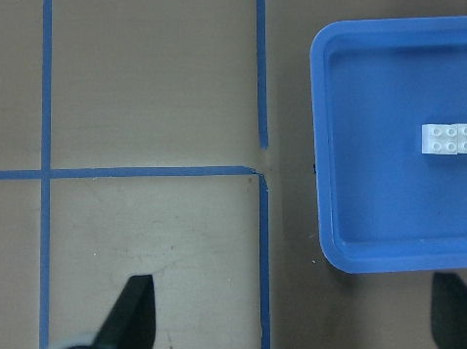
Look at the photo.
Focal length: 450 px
<question>Align with the tray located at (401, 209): left or right?</question>
<answer>Right</answer>
<question>Along the gripper's pointing direction, how far is the fingertip plane from the tray, in m?</question>
<answer>0.336 meters</answer>
